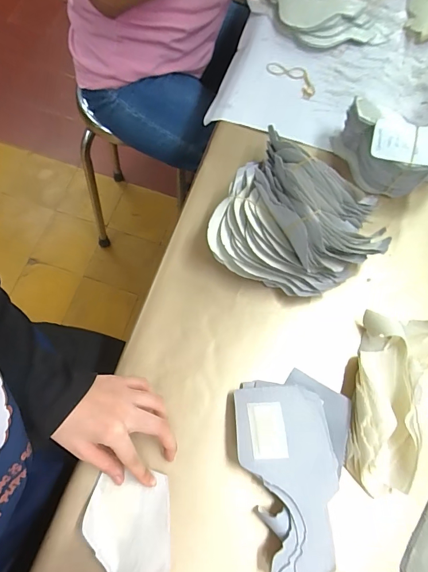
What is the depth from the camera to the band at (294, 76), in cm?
53.8
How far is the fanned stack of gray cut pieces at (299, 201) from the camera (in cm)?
42.6
